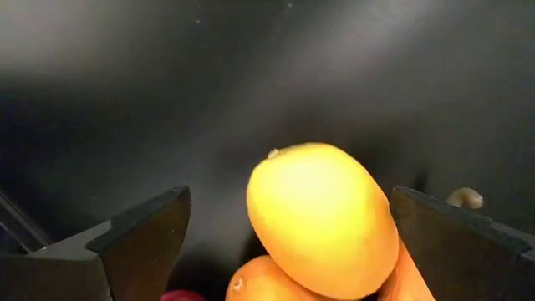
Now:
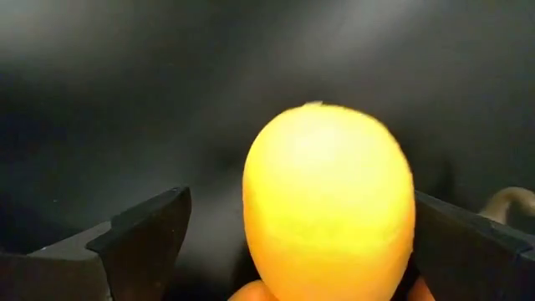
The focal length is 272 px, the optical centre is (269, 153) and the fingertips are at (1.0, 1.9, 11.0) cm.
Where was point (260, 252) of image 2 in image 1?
[263, 238]
